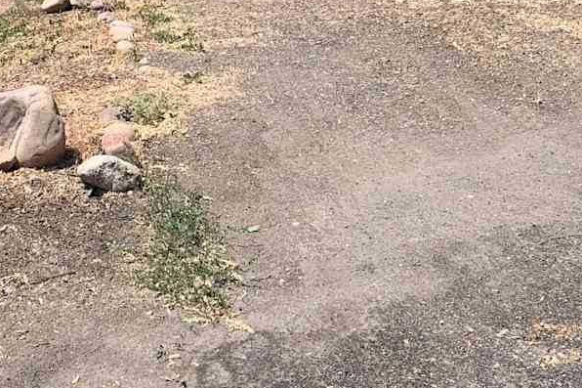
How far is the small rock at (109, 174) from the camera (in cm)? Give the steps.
Edge pixels: (77, 174), (142, 174)
Real size ~ 32.7 cm
Apparent size = 142 - 77 = 65 px
Focal length ~ 1070 px
Distance = focal length * real size / apparent size = 1070 * 32.7 / 65 = 538.3 cm
